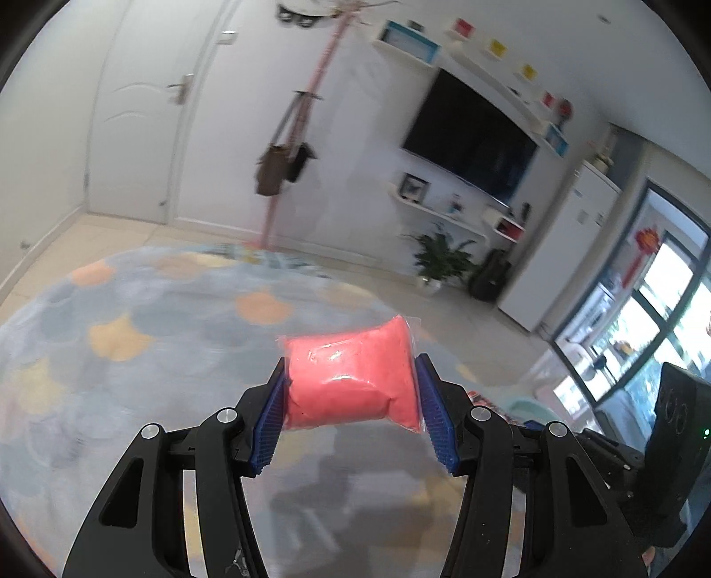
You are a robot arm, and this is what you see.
Kindly provide the distance between the spot at (205, 98) and the pink coat stand at (319, 73). Answer: 683mm
Not the pixel distance, the real one: how far is the spot at (197, 326) from the spot at (403, 399)? Answer: 198mm
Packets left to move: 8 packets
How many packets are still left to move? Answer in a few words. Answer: 8 packets
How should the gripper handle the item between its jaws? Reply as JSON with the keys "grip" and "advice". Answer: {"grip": "gentle", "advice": "Hold it steadily without squeezing hard, so the soft packet doesn't burst."}
How far is the pink bag at (350, 378) located from the big black TV at (470, 138)? Answer: 1919mm
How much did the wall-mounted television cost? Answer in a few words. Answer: Can't tell from the photo.
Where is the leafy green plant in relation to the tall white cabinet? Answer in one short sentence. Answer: The plant is on the floor to the left of the cabinet.
Is it the case that the pink coat stand at (319, 73) lies farther from the camera than the big black TV at (470, 138)? Return a boolean. Answer: false
